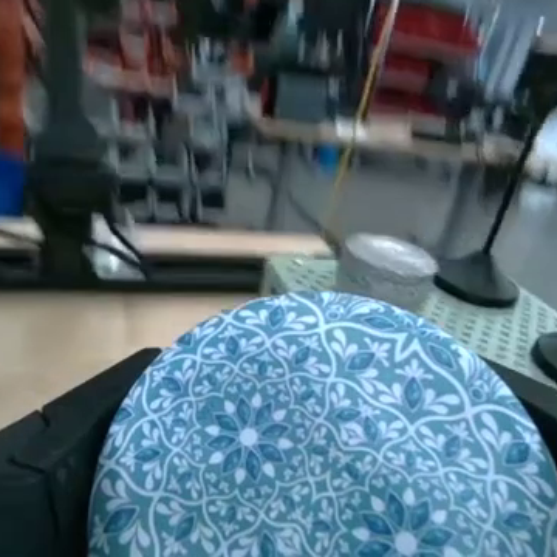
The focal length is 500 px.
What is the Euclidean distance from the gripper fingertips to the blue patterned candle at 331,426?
42 mm
